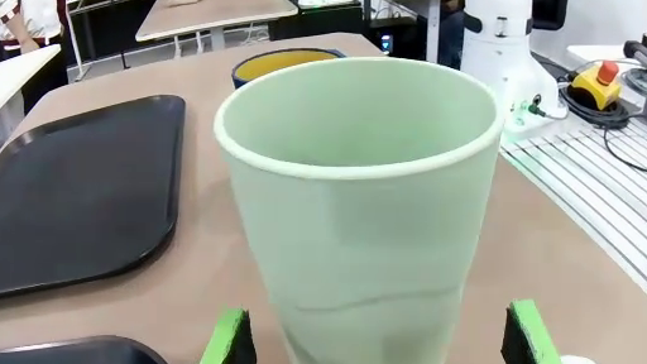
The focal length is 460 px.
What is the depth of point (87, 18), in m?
3.495
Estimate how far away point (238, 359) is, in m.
0.121
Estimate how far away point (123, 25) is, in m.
3.670
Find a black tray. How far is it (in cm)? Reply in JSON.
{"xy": [77, 200], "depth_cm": 37.1}
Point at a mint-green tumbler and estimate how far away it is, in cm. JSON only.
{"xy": [312, 178], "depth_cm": 9.9}
